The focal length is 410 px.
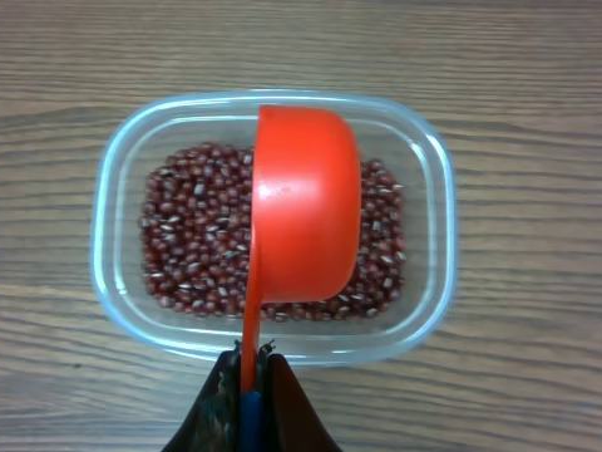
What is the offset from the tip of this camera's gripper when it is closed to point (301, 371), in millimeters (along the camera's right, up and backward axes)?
(9, -50, -145)

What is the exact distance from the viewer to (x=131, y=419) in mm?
232

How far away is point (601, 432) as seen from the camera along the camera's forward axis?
24.1 centimetres

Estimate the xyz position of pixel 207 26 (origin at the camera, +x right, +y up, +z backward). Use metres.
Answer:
(-0.063, 0.133, -0.267)

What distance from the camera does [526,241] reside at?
25.4 cm

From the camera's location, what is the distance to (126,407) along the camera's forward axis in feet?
0.762

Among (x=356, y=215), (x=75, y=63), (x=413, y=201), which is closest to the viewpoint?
(x=356, y=215)

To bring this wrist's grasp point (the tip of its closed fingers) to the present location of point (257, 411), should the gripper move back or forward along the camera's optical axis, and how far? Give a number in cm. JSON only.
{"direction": "back", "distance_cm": 2.2}

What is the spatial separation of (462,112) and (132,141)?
0.198m

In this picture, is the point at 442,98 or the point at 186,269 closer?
the point at 186,269

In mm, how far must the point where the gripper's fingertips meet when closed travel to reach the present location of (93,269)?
110

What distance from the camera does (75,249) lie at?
0.244m

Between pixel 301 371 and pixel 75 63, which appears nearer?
pixel 301 371

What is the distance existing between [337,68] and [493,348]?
194mm

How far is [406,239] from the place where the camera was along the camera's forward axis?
0.211 meters

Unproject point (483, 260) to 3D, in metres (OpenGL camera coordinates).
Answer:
(0.107, -0.020, -0.251)

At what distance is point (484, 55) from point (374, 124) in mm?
128

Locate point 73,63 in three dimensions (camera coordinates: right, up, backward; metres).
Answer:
(-0.154, 0.110, -0.260)

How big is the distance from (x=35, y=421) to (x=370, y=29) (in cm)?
32.2

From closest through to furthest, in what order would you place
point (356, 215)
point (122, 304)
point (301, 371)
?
point (356, 215)
point (122, 304)
point (301, 371)

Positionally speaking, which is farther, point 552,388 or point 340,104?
point 552,388

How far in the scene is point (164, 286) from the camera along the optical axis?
201 mm

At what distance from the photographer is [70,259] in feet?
0.796

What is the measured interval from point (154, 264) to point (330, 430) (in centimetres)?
13.7

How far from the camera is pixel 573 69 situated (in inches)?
10.62

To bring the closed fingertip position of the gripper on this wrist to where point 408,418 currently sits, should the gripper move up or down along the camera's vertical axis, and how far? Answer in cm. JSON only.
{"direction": "down", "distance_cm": 7.5}

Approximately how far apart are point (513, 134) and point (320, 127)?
0.689ft
